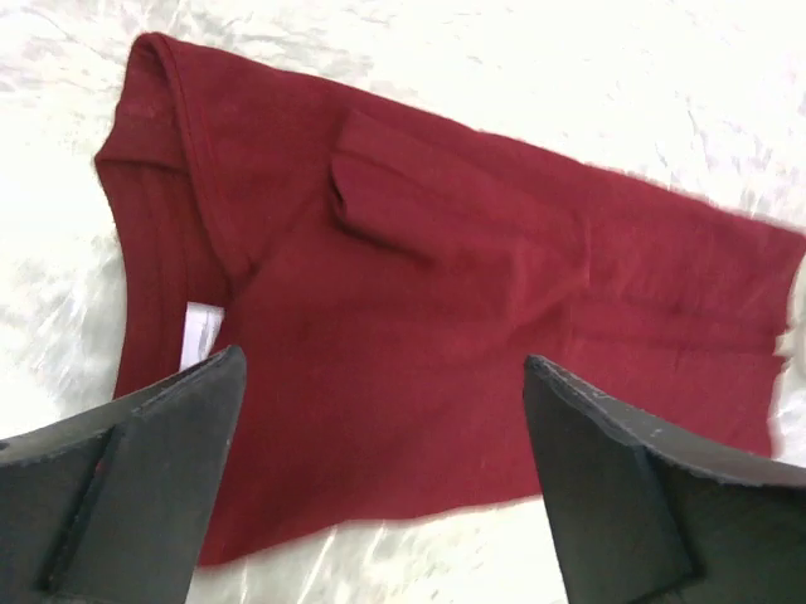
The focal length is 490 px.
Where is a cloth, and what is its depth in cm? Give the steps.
Pixel: (387, 251)
Endpoints: (374, 517), (481, 132)
Size in pixels = √((481 − 374)² + (517 − 132)²) = 400 px
Real size ≈ 23.6 cm
Depth = focal length × real size ÷ size in pixels = 490 × 23.6 ÷ 400 = 28.9 cm
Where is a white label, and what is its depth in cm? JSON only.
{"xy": [203, 320], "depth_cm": 22.7}
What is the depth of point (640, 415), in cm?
9.6
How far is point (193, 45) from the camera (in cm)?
20.7
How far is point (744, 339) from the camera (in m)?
0.487
